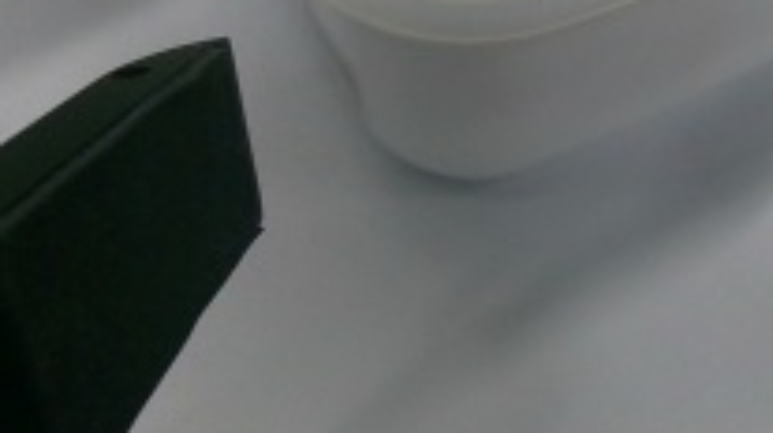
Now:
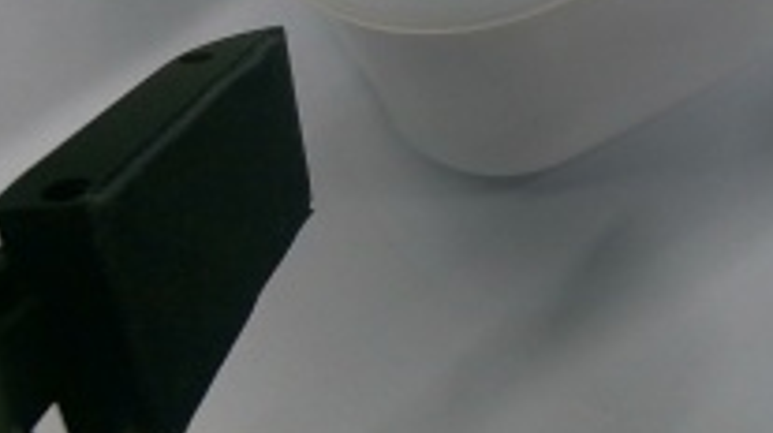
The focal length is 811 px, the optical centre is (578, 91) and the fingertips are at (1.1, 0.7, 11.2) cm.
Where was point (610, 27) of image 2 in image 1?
[588, 52]
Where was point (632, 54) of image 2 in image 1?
[603, 77]
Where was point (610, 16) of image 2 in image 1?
[590, 42]
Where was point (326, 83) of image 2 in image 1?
[291, 72]
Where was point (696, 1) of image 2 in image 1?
[663, 37]
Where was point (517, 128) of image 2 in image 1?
[489, 135]
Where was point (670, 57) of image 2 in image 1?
[632, 84]
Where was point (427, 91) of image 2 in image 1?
[414, 93]
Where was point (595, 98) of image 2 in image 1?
[563, 114]
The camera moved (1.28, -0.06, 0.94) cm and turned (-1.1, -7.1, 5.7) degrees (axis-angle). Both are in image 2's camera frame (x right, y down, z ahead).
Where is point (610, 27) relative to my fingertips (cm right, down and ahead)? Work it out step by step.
In image 1: (588, 52)
Lens distortion: small
Corrected for the turn = (588, 52) rotated by (1.1, 7.1, -5.7) degrees = (684, 30)
Disparity in x = 684 - 610 = 74 px
Pixels from centre = 684 - 578 = 106 px
Depth = (focal length · move right - pixels from centre · move ahead) / disparity = (811 · 1.28 - 106 · 0.94) / 74 = (1038.08 - 99.64) / 74 = 938.44 / 74 = 12.7 cm
Right of the camera = (x - centre x) · depth / focal length = (610 - 578) · 12.7 / 811 = 0.5 cm
Down from the camera = (y - centre y) · depth / focal length = (27 - 91) · 12.7 / 811 = -1.0 cm
From the fingertips = (right, down, depth) - fingertips = (0.5, -1.0, 12.7) - (1.1, 0.7, 11.2) = (-0.6, -1.7, 1.5) cm
Between the fingers? no
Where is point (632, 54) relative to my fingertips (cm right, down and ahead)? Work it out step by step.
In image 1: (603, 77)
Lens distortion: small
Corrected for the turn = (603, 77) rotated by (1.1, 7.1, -5.7) degrees = (702, 54)
Disparity in x = 702 - 632 = 70 px
Pixels from centre = 702 - 578 = 124 px
Depth = (focal length · move right - pixels from centre · move ahead) / disparity = (811 · 1.28 - 124 · 0.94) / 70 = (1038.08 - 116.56) / 70 = 921.52 / 70 = 13.2 cm
Right of the camera = (x - centre x) · depth / focal length = (632 - 578) · 13.2 / 811 = 0.9 cm
Down from the camera = (y - centre y) · depth / focal length = (54 - 91) · 13.2 / 811 = -0.6 cm
From the fingertips = (right, down, depth) - fingertips = (0.9, -0.6, 13.2) - (1.1, 0.7, 11.2) = (-0.2, -1.3, 2.0) cm
Between the fingers? no
